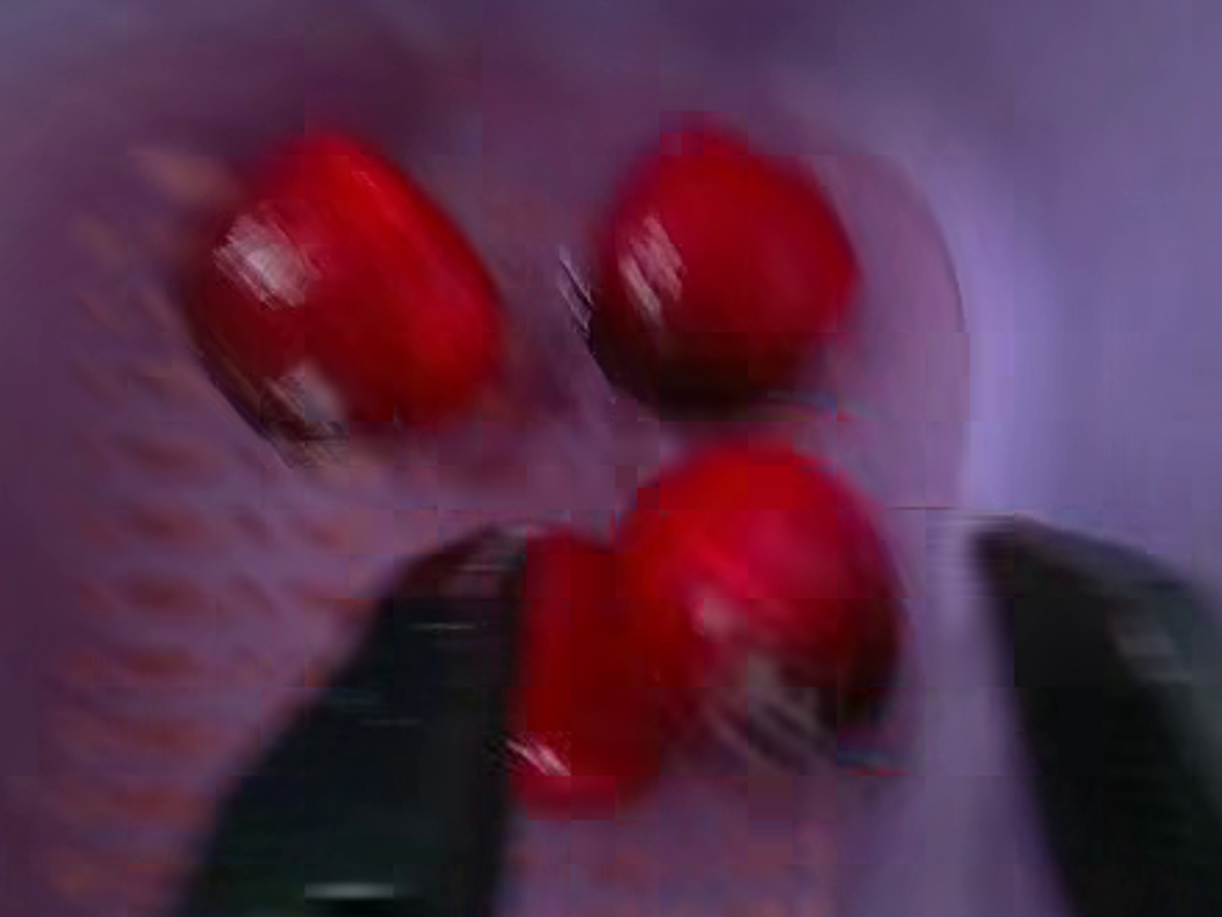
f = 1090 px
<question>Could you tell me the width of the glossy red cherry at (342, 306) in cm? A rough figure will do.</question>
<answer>3</answer>
